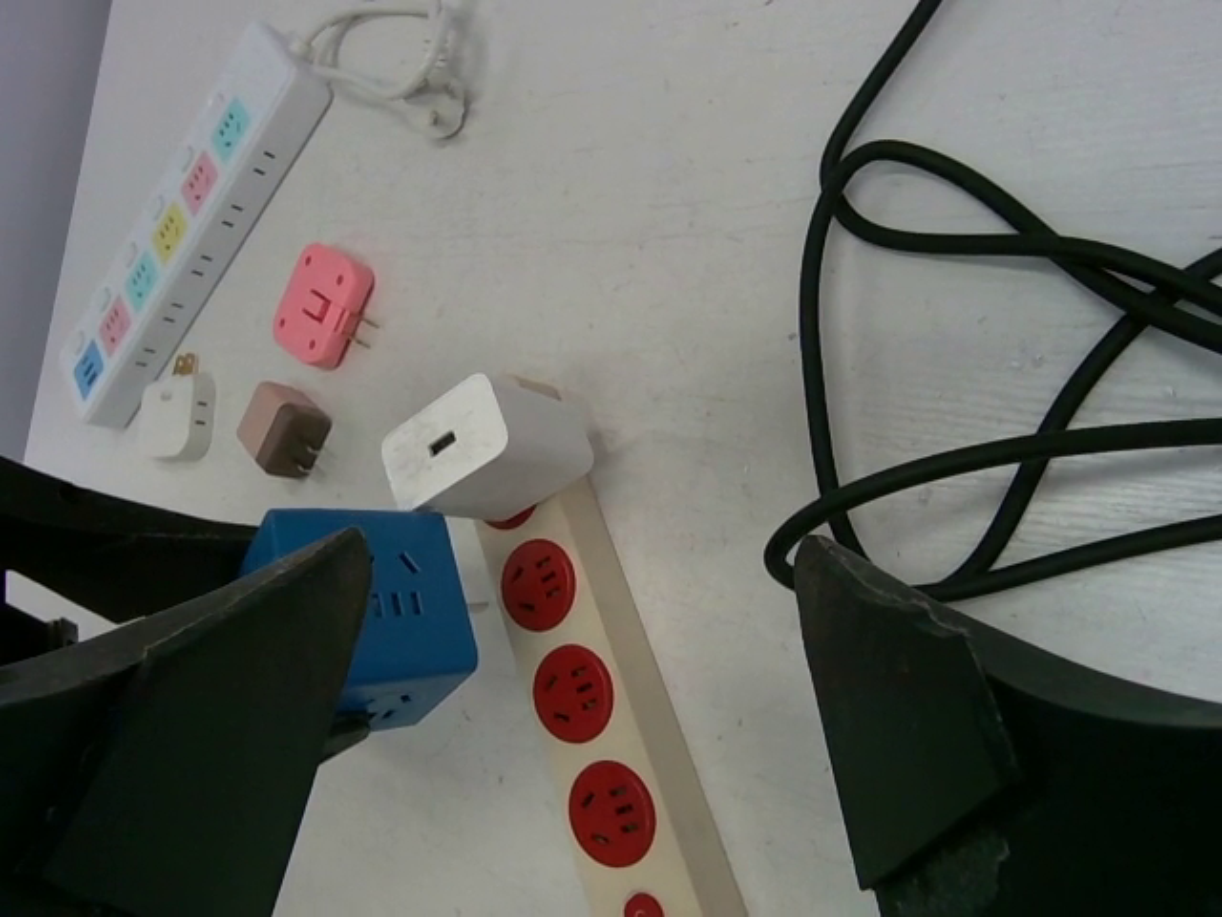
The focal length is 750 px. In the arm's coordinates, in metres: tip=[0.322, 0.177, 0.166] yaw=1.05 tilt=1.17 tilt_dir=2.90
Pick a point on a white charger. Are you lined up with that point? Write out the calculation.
White charger: at (493, 447)
Spot straight below the gripper: (767, 577)
Error right in the picture ≈ -0.077 m
Error up in the picture ≈ 0.042 m
Picture right, in the arm's axes = (cos(yaw), sin(yaw)) = (cos(1.05), sin(1.05)) = (0.498, 0.867)
Picture up, in the arm's axes = (-sin(yaw), cos(yaw)) = (-0.867, 0.498)
Move = error right * picture right + error up * picture up = -0.077 * (0.498, 0.867) + 0.042 * (-0.867, 0.498) = (-0.075, -0.046) m
Target = tip + move = (0.322, 0.177) + (-0.075, -0.046) = (0.247, 0.131) m
Length of the move = sqrt((-0.075)^2 + (-0.046)^2) = 0.088 m
Lined up (within 0.02 m)? 0.088 >= 0.02, so no
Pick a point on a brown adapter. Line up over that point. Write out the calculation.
Brown adapter: at (281, 430)
Spot straight below the gripper: (767, 577)
Error right in the picture ≈ -0.284 m
Error up in the picture ≈ 0.087 m
Picture right, in the arm's axes = (cos(yaw), sin(yaw)) = (cos(1.05), sin(1.05)) = (0.498, 0.867)
Picture up, in the arm's axes = (-sin(yaw), cos(yaw)) = (-0.867, 0.498)
Move = error right * picture right + error up * picture up = -0.284 * (0.498, 0.867) + 0.087 * (-0.867, 0.498) = (-0.217, -0.203) m
Target = tip + move = (0.322, 0.177) + (-0.217, -0.203) = (0.105, -0.026) m
Length of the move = sqrt((-0.217)^2 + (-0.203)^2) = 0.297 m
Lined up before the move (within 0.02 m)? 0.297 >= 0.02, so no
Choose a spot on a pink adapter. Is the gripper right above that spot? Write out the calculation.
Pink adapter: at (319, 310)
Spot straight below the gripper: (767, 577)
Error right in the picture ≈ -0.269 m
Error up in the picture ≈ 0.158 m
Picture right, in the arm's axes = (cos(yaw), sin(yaw)) = (cos(1.05), sin(1.05)) = (0.498, 0.867)
Picture up, in the arm's axes = (-sin(yaw), cos(yaw)) = (-0.867, 0.498)
Move = error right * picture right + error up * picture up = -0.269 * (0.498, 0.867) + 0.158 * (-0.867, 0.498) = (-0.271, -0.155) m
Target = tip + move = (0.322, 0.177) + (-0.271, -0.155) = (0.051, 0.022) m
Length of the move = sqrt((-0.271)^2 + (-0.155)^2) = 0.312 m
Lined up (within 0.02 m)? 0.312 >= 0.02, so no
